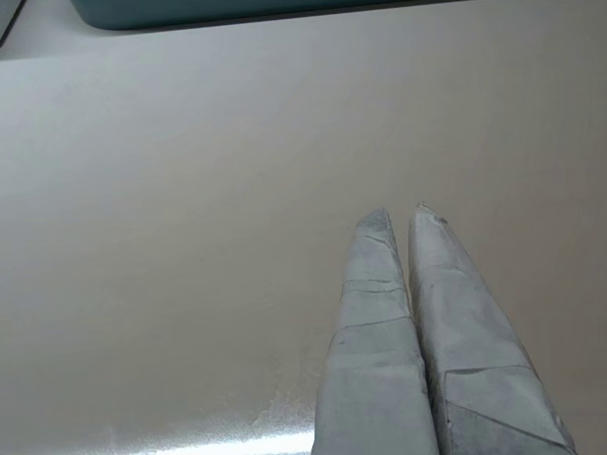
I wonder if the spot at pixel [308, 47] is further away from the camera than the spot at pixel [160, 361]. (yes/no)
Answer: Yes
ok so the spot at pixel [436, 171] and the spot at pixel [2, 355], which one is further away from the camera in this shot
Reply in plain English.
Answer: The spot at pixel [436, 171] is the more distant one.
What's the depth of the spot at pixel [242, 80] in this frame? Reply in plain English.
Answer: It's about 34.1 centimetres away.
